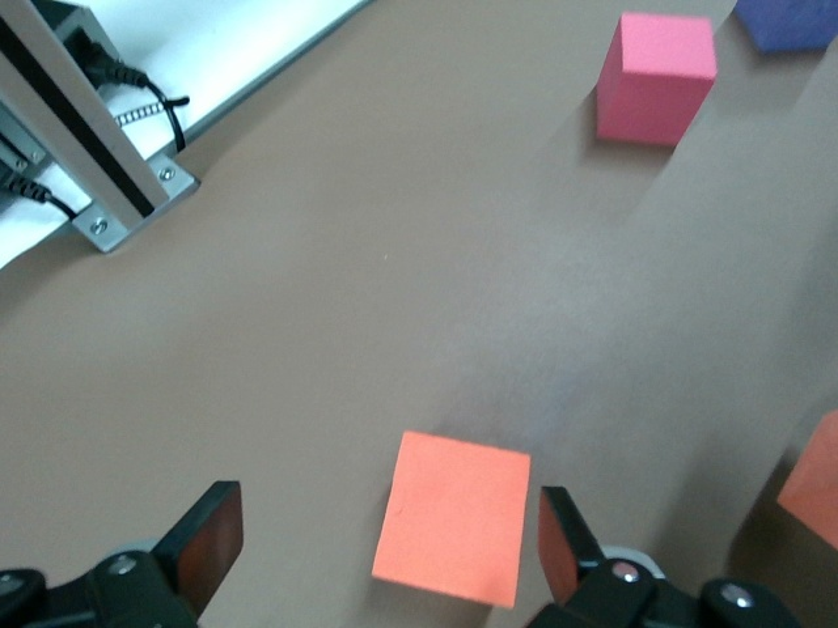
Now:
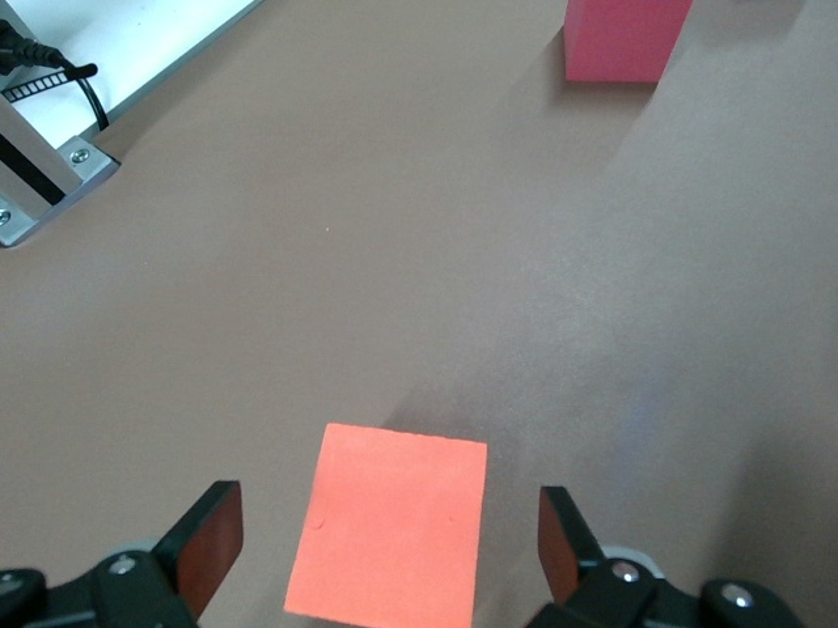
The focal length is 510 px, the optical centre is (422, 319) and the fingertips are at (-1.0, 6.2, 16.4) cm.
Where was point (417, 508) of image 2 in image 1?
[474, 504]
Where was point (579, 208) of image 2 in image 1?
[602, 255]
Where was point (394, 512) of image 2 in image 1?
[457, 506]
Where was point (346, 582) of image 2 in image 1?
[420, 558]
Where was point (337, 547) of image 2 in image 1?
[412, 531]
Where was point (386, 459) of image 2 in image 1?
[451, 463]
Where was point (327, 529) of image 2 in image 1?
[405, 515]
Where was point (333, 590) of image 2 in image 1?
[410, 563]
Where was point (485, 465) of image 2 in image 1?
[528, 473]
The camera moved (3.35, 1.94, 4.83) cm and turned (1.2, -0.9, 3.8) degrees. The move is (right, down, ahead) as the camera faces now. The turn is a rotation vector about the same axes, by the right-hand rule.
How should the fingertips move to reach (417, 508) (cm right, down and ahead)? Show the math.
Match in image 1: (474, 504)
Lens distortion: small
Without the rotation = (474, 504) rotated by (-1.2, 0.9, -3.8) degrees = (495, 512)
Parallax in x = 495 - 417 = 78 px
Pixels from centre = 495 - 422 = 73 px
Depth = (focal length × move right - pixels from centre × move ahead) / parallax = (510 × 3.35 - 73 × 4.83) / 78 = (1708.5 - 352.59) / 78 = 1355.91 / 78 = 17.4 cm
Right of the camera = (x - centre x) × depth / focal length = (417 - 422) × 17.4 / 510 = -0.2 cm
Down from the camera = (y - centre y) × depth / focal length = (508 - 319) × 17.4 / 510 = 6.4 cm
Offset = (right, down, depth) - fingertips = (-0.2, 6.4, 17.4) - (-1.0, 6.2, 16.4) = (0.8, 0.2, 1.0) cm
Is that point where the fingertips would close? maybe
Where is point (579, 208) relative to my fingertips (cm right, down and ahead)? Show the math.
Match in image 1: (602, 255)
Lens distortion: small
Without the rotation = (602, 255) rotated by (-1.2, 0.9, -3.8) degrees = (606, 253)
Parallax in y = 253 - 208 = 45 px
Pixels from centre = 253 - 319 = -66 px
Depth = (focal length × move down - pixels from centre × move ahead) / parallax = (510 × 1.94 - (-66) × 4.83) / 45 = (989.4 - (-318.78)) / 45 = 1308.18 / 45 = 29.1 cm
Right of the camera = (x - centre x) × depth / focal length = (579 - 422) × 29.1 / 510 = 9.0 cm
Down from the camera = (y - centre y) × depth / focal length = (208 - 319) × 29.1 / 510 = -6.3 cm
Offset = (right, down, depth) - fingertips = (9.0, -6.3, 29.1) - (-1.0, 6.2, 16.4) = (10.0, -12.5, 12.7) cm
Is that point where the fingertips would close? no
